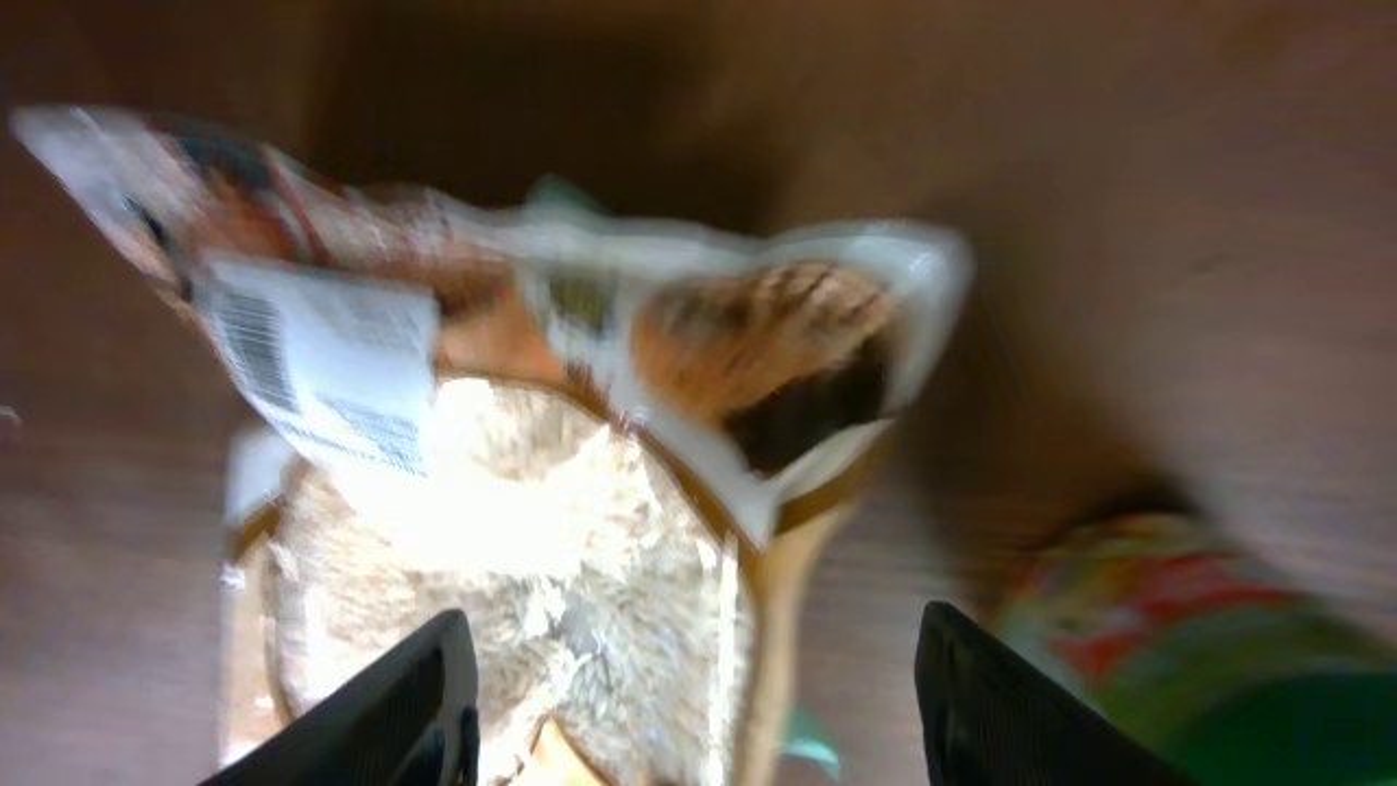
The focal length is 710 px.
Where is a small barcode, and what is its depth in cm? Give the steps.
Position in the image: (245, 313)
Opposite edges: (243, 296), (267, 402)
Span in pixels = sqrt((267 - 243)^2 + (402 - 296)^2) = 109 px
True span ≈ 2.1 cm
Depth = focal length * true span / span in pixels = 710 * 2.1 / 109 = 13.7 cm
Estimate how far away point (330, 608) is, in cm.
17.1
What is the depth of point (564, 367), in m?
0.124
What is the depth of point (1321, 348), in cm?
16.1
